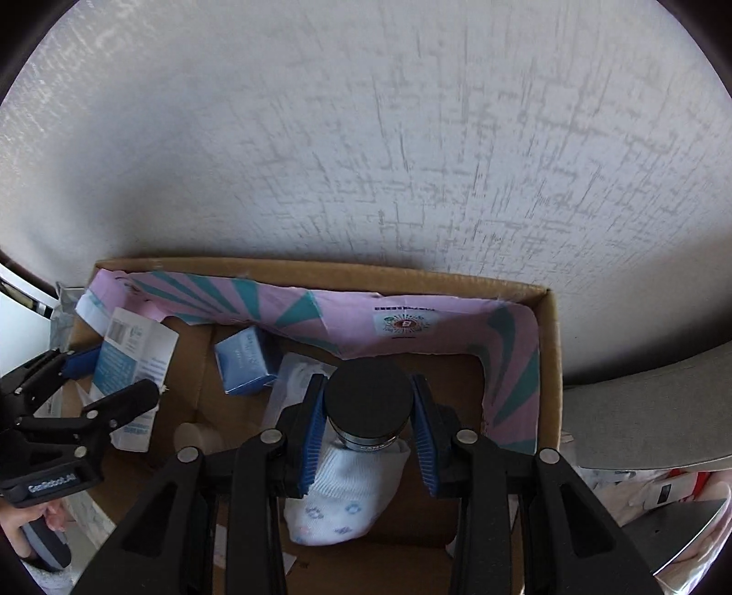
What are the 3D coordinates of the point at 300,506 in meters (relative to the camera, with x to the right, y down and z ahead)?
(-0.030, 0.097, 0.109)

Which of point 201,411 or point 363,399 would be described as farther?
point 201,411

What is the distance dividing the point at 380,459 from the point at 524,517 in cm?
8.3

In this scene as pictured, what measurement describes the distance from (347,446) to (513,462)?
0.083 m

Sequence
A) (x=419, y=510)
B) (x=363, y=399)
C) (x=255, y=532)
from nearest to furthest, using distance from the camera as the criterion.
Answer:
(x=255, y=532) → (x=363, y=399) → (x=419, y=510)

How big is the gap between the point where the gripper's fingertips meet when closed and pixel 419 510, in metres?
0.108

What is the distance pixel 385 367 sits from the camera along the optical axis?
0.106 metres

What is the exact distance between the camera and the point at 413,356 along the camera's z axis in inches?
7.38

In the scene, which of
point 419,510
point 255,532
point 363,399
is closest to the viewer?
point 255,532

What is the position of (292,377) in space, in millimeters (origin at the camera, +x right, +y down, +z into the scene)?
(-39, 39, 148)

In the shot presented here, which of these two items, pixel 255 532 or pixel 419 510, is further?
pixel 419 510

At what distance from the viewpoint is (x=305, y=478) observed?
0.214ft

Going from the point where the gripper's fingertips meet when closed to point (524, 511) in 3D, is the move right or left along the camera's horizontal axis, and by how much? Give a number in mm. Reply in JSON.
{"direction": "right", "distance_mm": 44}

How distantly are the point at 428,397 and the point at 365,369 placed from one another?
0.087ft

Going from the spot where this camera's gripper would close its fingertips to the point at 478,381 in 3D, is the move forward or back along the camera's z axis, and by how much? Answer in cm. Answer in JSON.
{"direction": "forward", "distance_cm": 4.4}

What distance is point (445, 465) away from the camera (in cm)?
6.6

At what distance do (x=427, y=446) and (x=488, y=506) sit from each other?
0.033 m

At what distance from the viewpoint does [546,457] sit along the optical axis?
5.7cm

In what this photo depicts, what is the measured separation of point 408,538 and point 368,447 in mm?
112

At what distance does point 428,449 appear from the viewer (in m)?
0.076

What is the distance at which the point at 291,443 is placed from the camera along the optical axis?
7.2 cm

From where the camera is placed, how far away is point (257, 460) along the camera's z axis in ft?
0.201

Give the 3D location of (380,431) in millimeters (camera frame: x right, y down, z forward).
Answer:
(6, 43, 91)

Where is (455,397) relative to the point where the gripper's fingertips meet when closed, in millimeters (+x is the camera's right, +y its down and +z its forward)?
(61, 23, 44)

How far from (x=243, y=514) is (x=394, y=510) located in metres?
0.150

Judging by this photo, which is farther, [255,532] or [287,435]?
[287,435]

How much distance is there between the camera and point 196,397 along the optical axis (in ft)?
0.627
